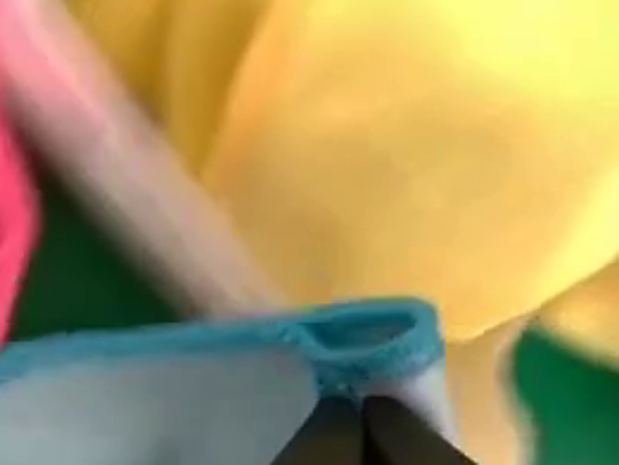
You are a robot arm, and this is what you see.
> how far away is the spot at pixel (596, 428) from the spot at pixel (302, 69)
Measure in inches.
It's about 8.5 inches.
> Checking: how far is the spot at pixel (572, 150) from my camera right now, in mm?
About 115 millimetres.
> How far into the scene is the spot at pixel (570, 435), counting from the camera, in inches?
Maybe 10.7 inches.
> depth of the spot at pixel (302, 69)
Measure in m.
About 0.119 metres from the camera.
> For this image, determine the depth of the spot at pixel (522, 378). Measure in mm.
Its depth is about 258 millimetres.
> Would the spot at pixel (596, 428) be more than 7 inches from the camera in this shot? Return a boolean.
true
